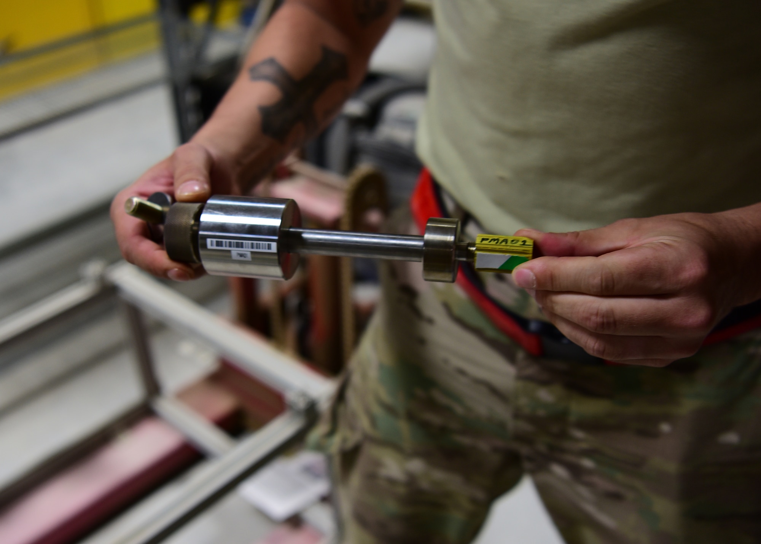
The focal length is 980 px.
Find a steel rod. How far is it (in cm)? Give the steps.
Location: (353, 244)
Edges: (284, 238), (421, 248)
Size in the image = √((421 - 284)² + (248 - 238)²) = 137 px
Physical size ≈ 8.9 cm
Distance = focal length · physical size / size in the image = 980 · 8.9 / 137 = 63.7 cm
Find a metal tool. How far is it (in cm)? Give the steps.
Location: (286, 238)
Edges: (124, 208), (529, 257)
Size in the image = √((529 - 124)² + (257 - 208)²) = 408 px
Physical size ≈ 26.6 cm
Distance = focal length · physical size / size in the image = 980 · 26.6 / 408 = 63.9 cm
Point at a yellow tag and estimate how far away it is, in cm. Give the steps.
Location: (501, 252)
Edges: (475, 255), (532, 248)
Size in the image = √((532 - 475)² + (255 - 248)²) = 57 px
Physical size ≈ 3.6 cm
Distance = focal length · physical size / size in the image = 980 · 3.6 / 57 = 61.9 cm
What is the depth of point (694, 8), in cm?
61.0
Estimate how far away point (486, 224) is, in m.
0.735
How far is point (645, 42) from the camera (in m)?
0.626
